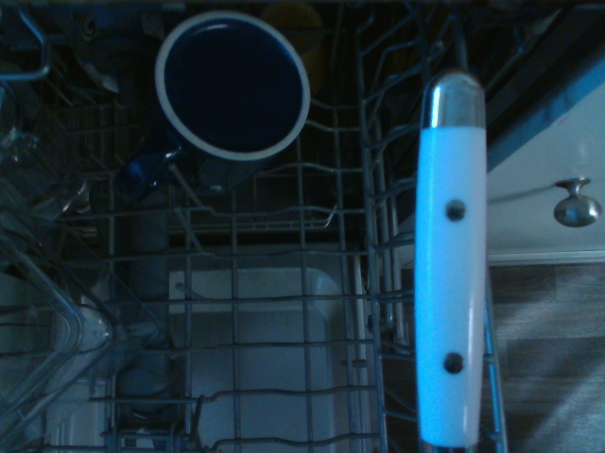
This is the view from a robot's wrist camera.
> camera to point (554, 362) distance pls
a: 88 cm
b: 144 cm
a
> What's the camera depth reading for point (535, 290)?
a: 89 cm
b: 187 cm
a
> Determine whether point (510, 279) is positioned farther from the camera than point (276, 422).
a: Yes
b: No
a
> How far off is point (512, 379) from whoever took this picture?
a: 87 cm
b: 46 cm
a
